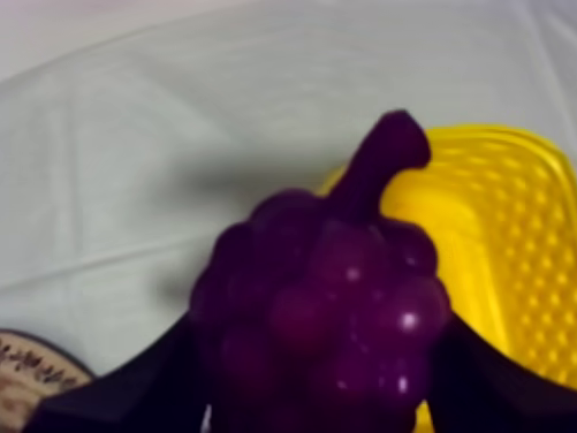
From the viewpoint of this photo, the basket @ (510, 253) is 12.1 inches away.
The range from the camera to the grapes @ (321, 306) is 3.6 inches.
Measured in 3D, the distance from the point at (67, 297) to the basket @ (510, 253) is 13.9 inches.
The z-distance from the camera to the point at (507, 305) is 12.3 inches.
In camera coordinates, the point at (551, 84) has a depth of 13.7 inches.
